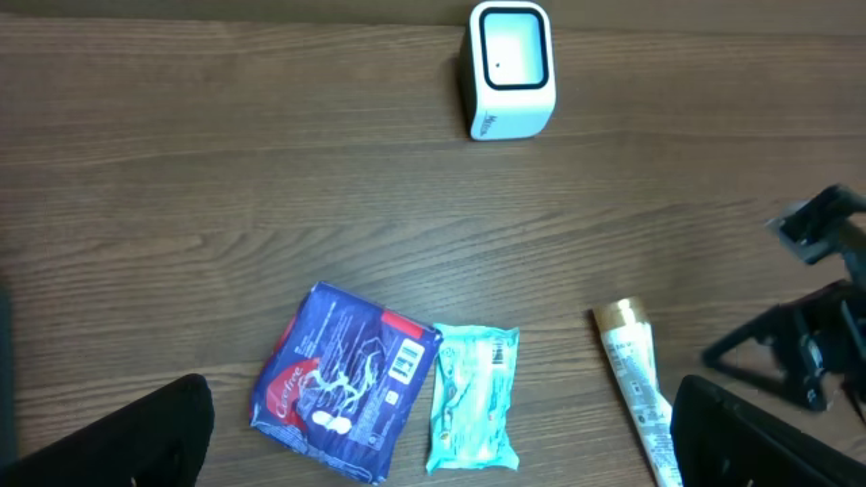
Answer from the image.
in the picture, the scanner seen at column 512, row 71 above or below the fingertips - above
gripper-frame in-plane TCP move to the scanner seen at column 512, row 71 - right 3 inches and up 1 inch
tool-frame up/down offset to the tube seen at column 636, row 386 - down 9 inches
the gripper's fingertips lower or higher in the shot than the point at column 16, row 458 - higher
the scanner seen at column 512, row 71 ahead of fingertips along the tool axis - 16 inches
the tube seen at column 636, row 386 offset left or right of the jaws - right 8 inches
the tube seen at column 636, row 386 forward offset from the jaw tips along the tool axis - 10 inches
